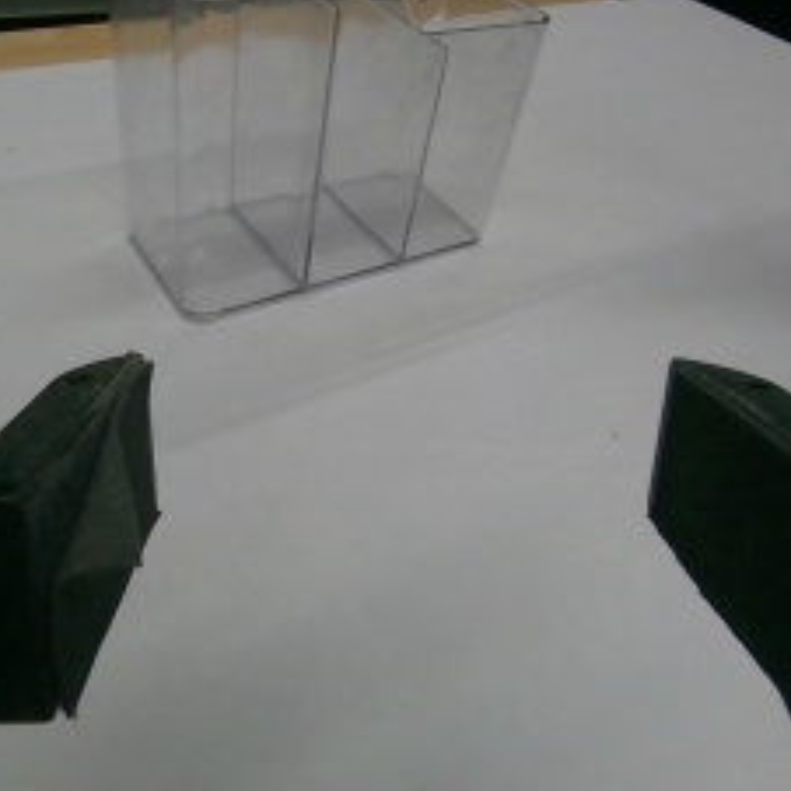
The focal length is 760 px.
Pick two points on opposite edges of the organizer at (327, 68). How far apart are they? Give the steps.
Physical size ≈ 13.1 cm
Edge pixels: (124, 134), (512, 134)
Apparent size = 512 - 124 = 388 px
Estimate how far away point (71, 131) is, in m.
0.328
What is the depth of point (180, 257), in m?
0.232
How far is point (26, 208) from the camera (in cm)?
28.2
